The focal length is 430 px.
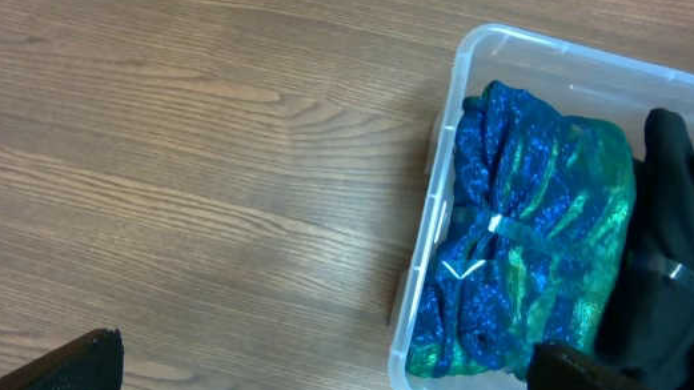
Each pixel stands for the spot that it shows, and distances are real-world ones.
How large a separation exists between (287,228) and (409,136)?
0.16 meters

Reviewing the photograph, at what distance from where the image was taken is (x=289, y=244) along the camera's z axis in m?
0.42

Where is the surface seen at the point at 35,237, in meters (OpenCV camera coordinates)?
(-0.302, 0.041, 0.402)

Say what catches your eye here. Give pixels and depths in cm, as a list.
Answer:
- blue-green cloth (528, 249): 30.7 cm

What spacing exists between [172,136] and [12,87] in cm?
17.4

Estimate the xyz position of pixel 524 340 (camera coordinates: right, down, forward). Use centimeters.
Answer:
(12.2, 10.1, 30.2)

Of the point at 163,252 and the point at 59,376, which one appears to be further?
the point at 163,252

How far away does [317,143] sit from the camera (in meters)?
0.44

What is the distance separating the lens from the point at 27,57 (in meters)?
0.43

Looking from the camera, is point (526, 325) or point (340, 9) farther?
point (340, 9)

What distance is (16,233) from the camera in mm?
402

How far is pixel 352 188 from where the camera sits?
17.08 inches

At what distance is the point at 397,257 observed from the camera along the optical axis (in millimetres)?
426

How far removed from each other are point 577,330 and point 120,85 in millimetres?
462

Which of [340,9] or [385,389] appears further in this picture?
[340,9]

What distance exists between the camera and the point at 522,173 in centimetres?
30.8

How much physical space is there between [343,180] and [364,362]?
6.95 inches

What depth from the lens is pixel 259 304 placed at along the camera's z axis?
408mm
